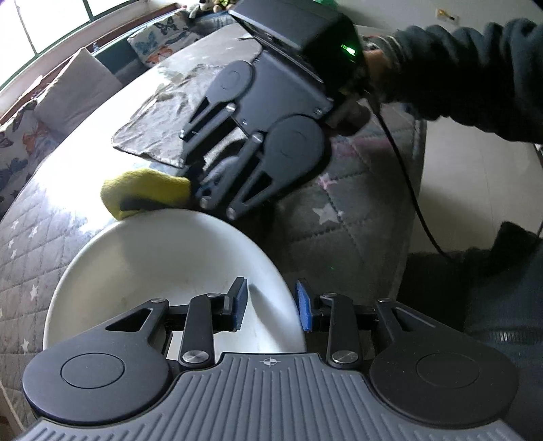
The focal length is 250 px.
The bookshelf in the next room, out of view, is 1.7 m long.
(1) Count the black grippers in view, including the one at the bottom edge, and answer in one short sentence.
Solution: There are two black grippers in view.
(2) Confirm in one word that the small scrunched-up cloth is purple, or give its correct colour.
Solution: Yellow
(3) how far away is point column 73, row 169 from the camera in this shot
I need it in millimeters. Number only.
Solution: 347
(4) Which sits closer to the camera, point column 232, row 49 or point column 251, row 343, in this frame?
Solution: point column 251, row 343
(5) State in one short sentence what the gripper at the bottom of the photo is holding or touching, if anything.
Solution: It is holding the rim of a white bowl.
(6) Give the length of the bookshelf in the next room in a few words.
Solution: 1.7 m long
(7) What's the range from the camera to the cloth located at column 146, row 190? I need it in millimeters. Number only.
Solution: 185
(8) Relative to the camera, is the grey towel located at column 163, row 126 nearer than the white bowl located at column 163, row 258?
Solution: No.
